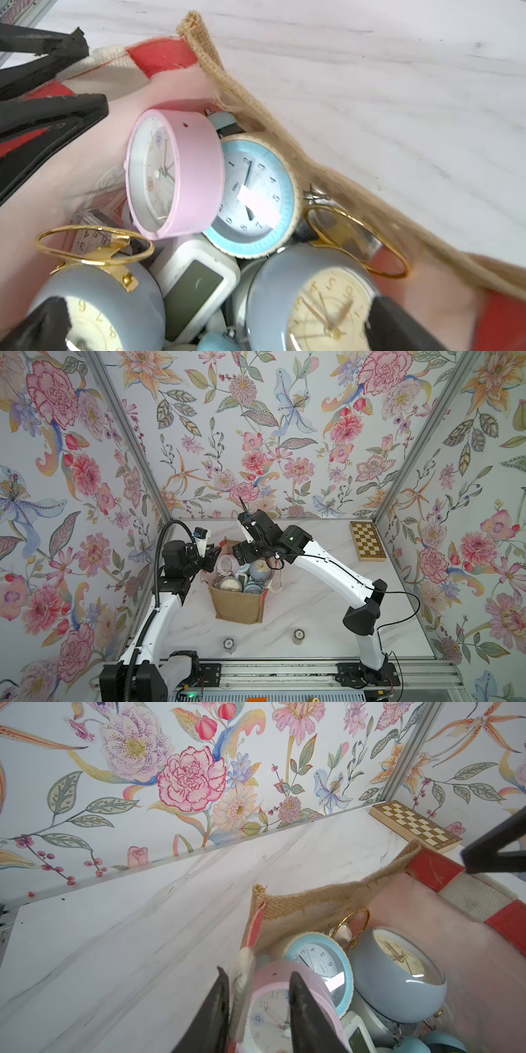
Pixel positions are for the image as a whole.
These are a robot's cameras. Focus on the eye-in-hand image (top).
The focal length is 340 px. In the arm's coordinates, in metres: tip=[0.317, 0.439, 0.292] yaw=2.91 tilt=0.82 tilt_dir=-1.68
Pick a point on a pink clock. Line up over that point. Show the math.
Pink clock: at (179, 167)
Where the gripper would land: (245, 283)
Error right in the image: about -0.034 m
Error up in the image: about 0.062 m
Image right, in the arm's axes = (cos(yaw), sin(yaw)) = (cos(2.91), sin(2.91)) = (-0.973, 0.230)
Image up, in the arm's axes = (-sin(yaw), cos(yaw)) = (-0.230, -0.973)
Move = error right * image right + error up * image up = -0.034 * (-0.973, 0.230) + 0.062 * (-0.230, -0.973) = (0.019, -0.068) m
Goal = tip + move = (0.317, 0.439) + (0.019, -0.068) = (0.336, 0.371) m
Distance to move = sqrt(0.019^2 + (-0.068)^2) = 0.071 m
Already lined up (within 0.02 m)? 0.071 >= 0.02, so no
